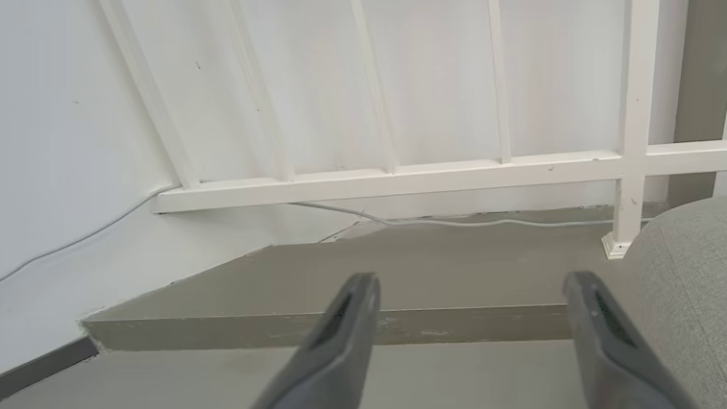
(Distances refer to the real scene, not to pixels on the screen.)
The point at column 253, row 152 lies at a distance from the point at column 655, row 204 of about 84.1 cm.
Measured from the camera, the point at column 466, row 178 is 76.3 cm away.
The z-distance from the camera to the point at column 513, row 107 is 93.9 cm.
